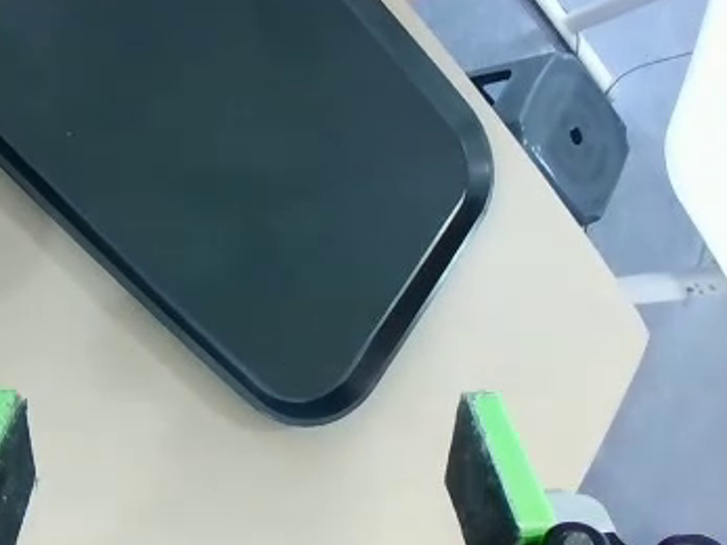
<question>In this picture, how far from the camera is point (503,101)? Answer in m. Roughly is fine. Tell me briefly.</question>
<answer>The distance between the lens and point (503,101) is 1.33 m.</answer>
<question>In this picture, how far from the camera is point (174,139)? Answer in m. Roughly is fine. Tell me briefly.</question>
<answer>The distance between the lens and point (174,139) is 0.42 m.</answer>
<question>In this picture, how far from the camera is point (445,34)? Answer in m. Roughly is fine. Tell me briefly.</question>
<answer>The distance between the lens and point (445,34) is 1.76 m.</answer>
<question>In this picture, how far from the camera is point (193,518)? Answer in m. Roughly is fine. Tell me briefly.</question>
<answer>The distance between the lens and point (193,518) is 0.42 m.</answer>
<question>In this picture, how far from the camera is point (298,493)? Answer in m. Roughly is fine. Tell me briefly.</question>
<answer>The distance between the lens and point (298,493) is 0.46 m.</answer>
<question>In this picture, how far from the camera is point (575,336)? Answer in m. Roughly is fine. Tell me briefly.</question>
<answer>The distance between the lens and point (575,336) is 0.61 m.</answer>
